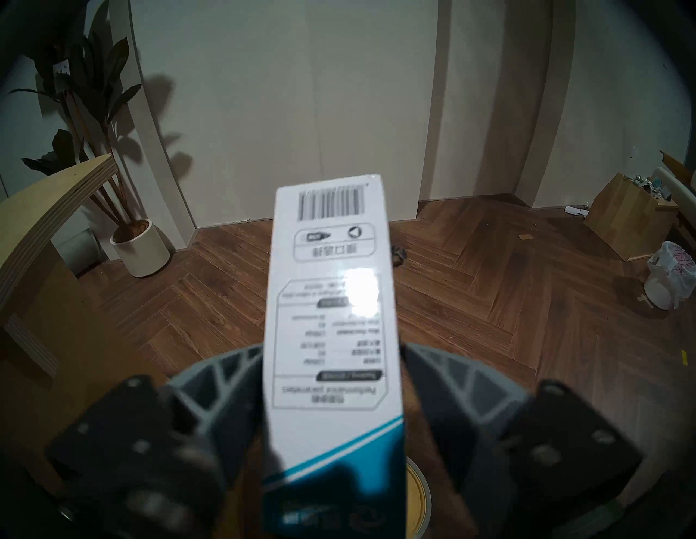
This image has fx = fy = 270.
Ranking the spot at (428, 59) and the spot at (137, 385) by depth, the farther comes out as the spot at (428, 59).
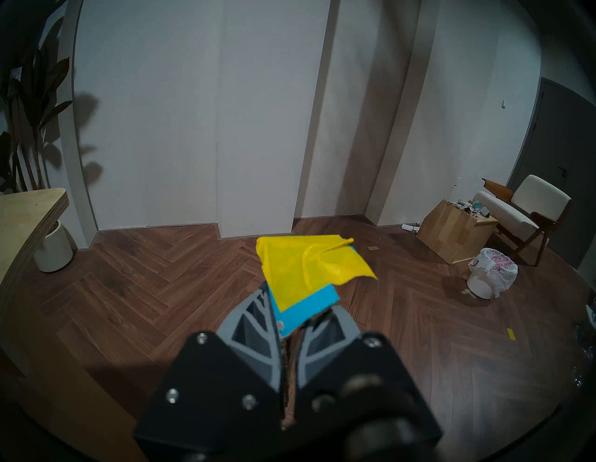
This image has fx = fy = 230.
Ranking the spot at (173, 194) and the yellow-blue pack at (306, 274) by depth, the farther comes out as the spot at (173, 194).
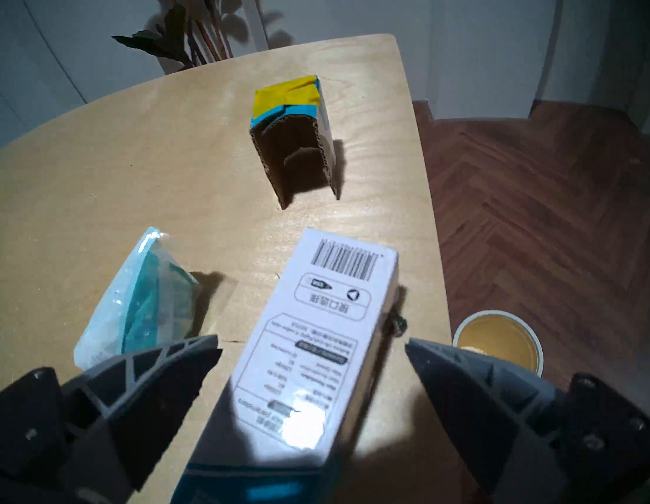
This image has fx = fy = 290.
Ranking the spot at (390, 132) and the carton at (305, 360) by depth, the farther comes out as the spot at (390, 132).
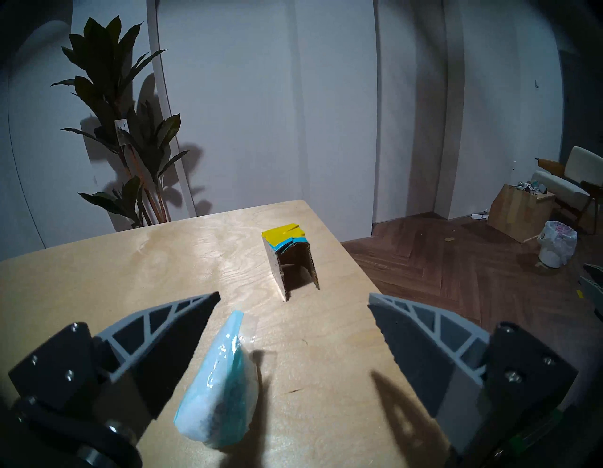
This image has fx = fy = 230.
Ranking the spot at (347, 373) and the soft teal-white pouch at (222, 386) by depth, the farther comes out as the spot at (347, 373).
